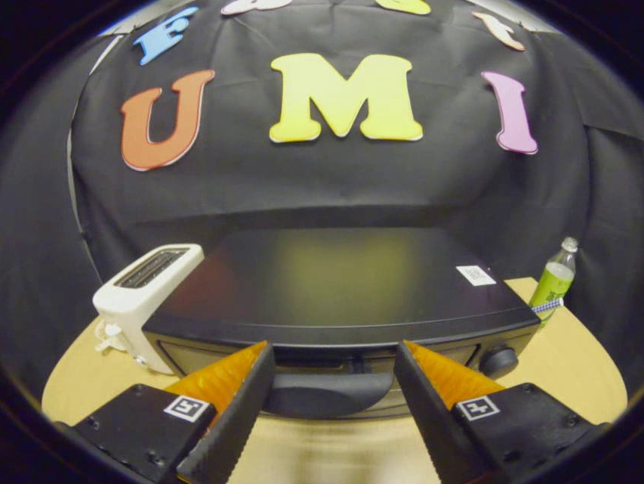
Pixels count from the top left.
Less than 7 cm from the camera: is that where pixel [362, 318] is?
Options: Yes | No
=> No
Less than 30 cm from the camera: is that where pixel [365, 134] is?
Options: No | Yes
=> No
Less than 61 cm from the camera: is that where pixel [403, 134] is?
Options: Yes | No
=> Yes
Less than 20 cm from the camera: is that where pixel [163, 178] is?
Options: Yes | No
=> No
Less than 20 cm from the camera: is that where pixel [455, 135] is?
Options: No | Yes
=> No
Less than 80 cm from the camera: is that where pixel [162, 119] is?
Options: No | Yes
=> Yes
